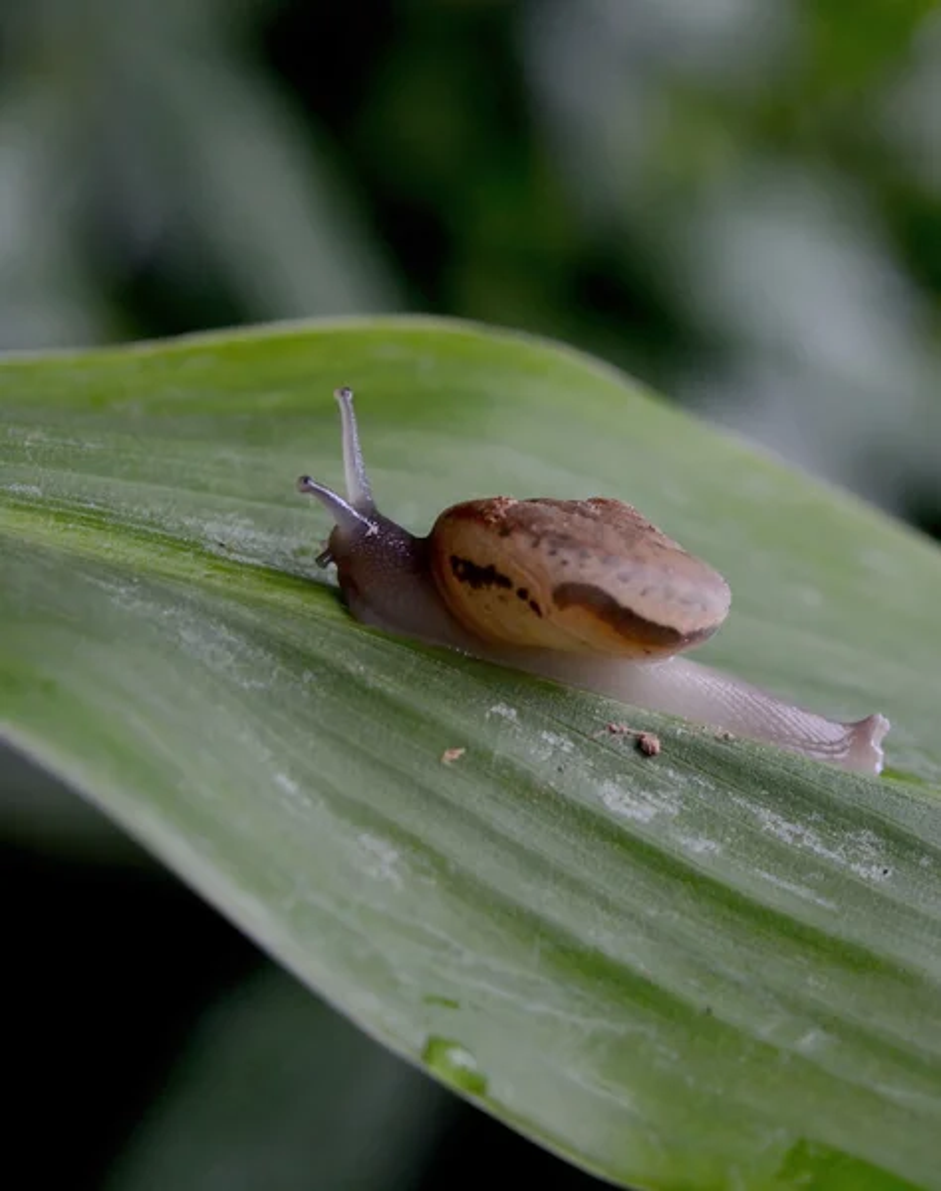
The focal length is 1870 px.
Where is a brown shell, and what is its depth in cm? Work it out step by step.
Position in the image: (572, 576)
Edges: (429, 548), (727, 608)
Apparent span = sqrt((727 - 429)^2 + (608 - 548)^2) = 304 px
True span ≈ 1.4 cm
Depth = focal length * true span / apparent span = 1870 * 1.4 / 304 = 8.6 cm
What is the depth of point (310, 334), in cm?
9.4
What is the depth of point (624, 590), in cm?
8.2
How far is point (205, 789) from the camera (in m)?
0.068
